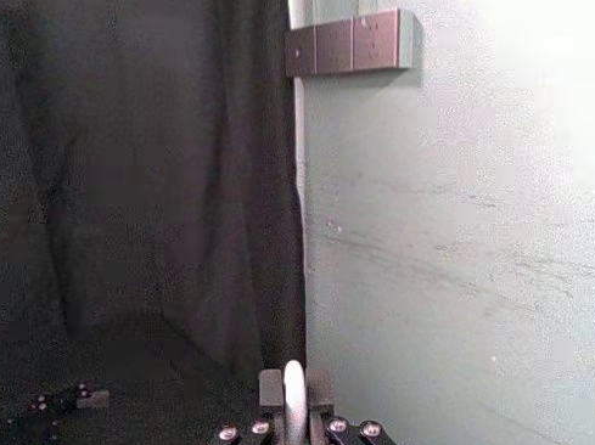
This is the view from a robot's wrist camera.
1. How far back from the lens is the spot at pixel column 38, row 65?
754 mm
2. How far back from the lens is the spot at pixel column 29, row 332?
857 mm
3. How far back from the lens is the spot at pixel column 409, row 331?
869 mm
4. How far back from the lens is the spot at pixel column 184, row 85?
879 mm
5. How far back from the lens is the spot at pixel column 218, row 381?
759 mm
